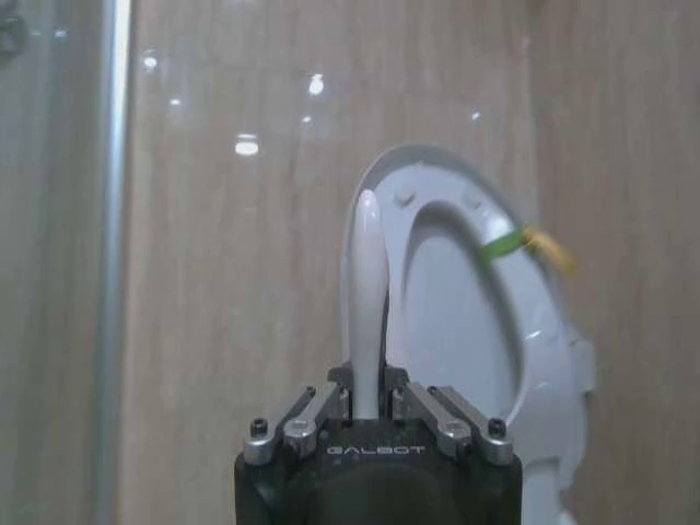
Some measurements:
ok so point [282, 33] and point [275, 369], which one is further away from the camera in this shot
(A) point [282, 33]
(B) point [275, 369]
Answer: (A) point [282, 33]
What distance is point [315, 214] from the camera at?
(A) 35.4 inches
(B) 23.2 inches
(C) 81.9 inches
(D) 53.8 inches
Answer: (A) 35.4 inches
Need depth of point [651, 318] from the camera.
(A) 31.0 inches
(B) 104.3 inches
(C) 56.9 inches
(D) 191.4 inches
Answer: (A) 31.0 inches
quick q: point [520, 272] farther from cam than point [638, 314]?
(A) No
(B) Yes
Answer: (A) No
